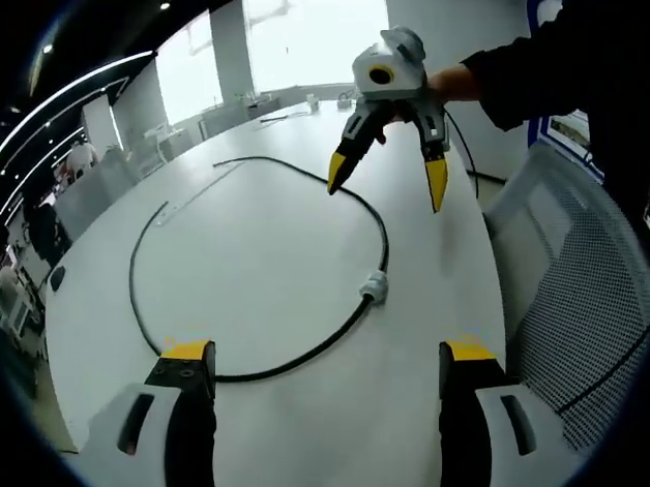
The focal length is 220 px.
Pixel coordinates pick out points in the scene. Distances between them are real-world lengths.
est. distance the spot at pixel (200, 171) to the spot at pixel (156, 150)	303.2 cm
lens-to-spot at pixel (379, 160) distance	47.8 cm
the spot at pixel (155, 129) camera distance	225.2 cm
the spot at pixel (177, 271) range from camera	26.2 cm
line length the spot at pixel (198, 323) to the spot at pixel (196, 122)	367.9 cm
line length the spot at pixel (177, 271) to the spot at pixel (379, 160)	46.6 cm
